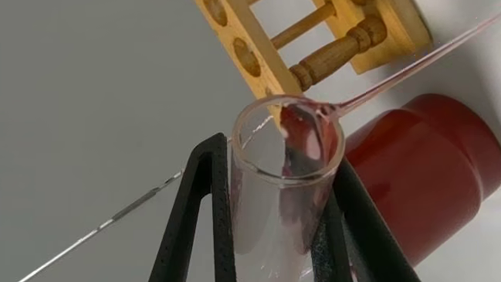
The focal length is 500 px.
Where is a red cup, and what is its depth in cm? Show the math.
Pixel: (424, 154)
Endpoints: (396, 109), (466, 223)
Span in the image = √((466 - 396)² + (223 - 109)²) = 134 px
Real span ≈ 7.1 cm
Distance = focal length · real span / span in the image = 500 · 7.1 / 134 = 26.5 cm
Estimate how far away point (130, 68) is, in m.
0.436
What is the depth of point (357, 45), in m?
0.263
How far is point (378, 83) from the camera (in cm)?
32.4
